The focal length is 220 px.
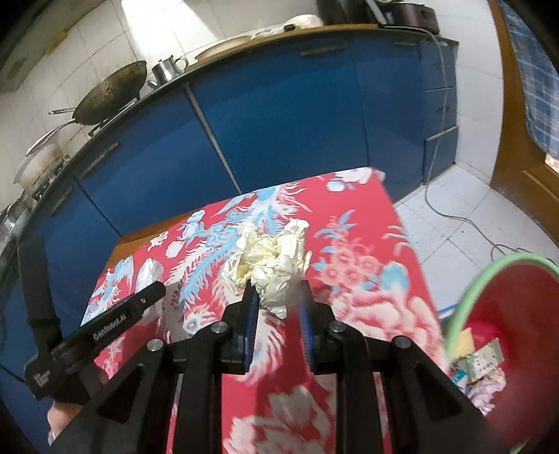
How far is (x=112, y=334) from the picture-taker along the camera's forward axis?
0.337ft

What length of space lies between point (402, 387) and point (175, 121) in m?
0.56

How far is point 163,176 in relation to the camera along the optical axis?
489mm

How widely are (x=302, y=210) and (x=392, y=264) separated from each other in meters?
0.14

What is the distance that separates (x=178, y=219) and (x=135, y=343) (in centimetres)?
24.1

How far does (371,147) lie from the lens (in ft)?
2.24

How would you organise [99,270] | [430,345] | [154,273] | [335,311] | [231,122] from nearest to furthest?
1. [430,345]
2. [335,311]
3. [154,273]
4. [231,122]
5. [99,270]

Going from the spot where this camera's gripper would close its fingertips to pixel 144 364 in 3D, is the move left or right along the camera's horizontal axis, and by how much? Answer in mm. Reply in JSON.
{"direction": "left", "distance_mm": 46}

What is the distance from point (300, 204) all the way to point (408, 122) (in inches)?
29.42

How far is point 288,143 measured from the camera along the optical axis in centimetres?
56.9

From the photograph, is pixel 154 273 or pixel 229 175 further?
pixel 229 175

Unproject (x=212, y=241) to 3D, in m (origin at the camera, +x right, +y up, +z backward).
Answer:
(-0.093, -0.014, -0.295)

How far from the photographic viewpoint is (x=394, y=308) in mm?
153

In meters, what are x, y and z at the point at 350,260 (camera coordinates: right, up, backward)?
(0.072, -0.028, -0.202)

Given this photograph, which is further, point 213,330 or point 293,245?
point 293,245

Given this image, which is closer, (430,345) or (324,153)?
(430,345)

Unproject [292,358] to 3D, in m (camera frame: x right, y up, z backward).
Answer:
(0.012, -0.105, -0.155)

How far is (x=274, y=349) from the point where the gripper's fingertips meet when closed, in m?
0.07

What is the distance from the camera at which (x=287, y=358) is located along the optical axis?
0.16m

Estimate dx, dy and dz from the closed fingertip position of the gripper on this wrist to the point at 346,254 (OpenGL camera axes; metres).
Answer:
(0.068, 0.014, -0.079)

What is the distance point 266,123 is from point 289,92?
0.11 m

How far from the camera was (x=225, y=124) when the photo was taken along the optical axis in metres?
0.47

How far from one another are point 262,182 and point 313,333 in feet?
1.88

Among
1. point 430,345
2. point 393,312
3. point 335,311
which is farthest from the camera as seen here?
point 335,311

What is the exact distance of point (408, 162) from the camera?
801 millimetres

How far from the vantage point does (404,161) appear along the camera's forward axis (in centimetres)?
78.6

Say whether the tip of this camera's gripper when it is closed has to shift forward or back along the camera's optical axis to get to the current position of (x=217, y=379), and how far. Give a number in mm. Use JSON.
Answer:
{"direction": "back", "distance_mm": 74}
